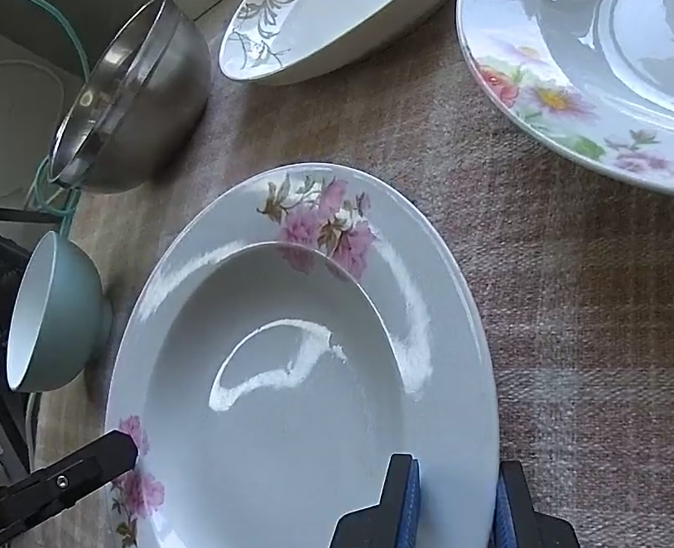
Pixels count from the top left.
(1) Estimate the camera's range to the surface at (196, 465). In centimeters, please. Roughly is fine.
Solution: 21 cm.
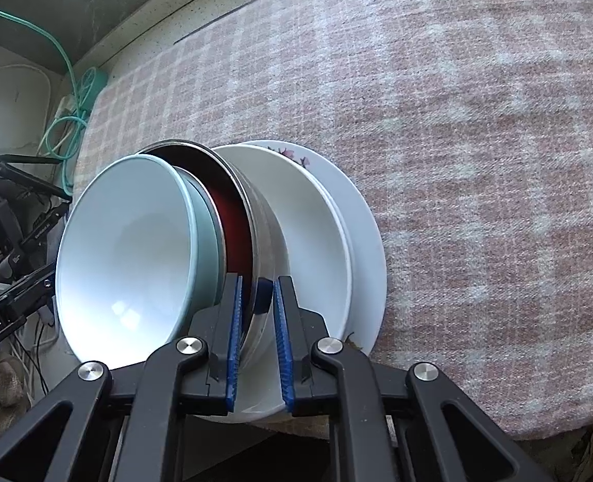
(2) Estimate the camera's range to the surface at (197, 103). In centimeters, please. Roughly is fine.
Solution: 30 cm.
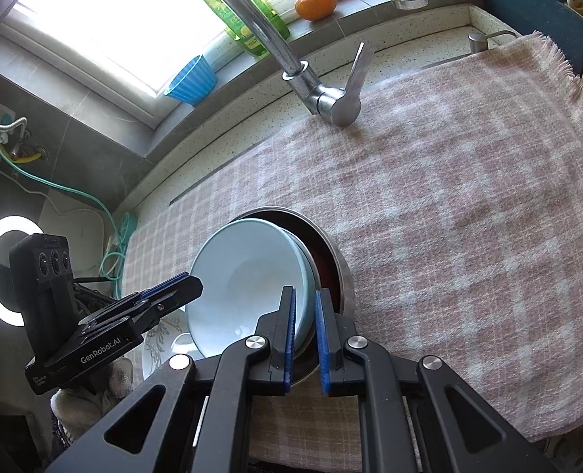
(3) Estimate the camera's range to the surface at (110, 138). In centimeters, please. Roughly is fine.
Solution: 43 cm.
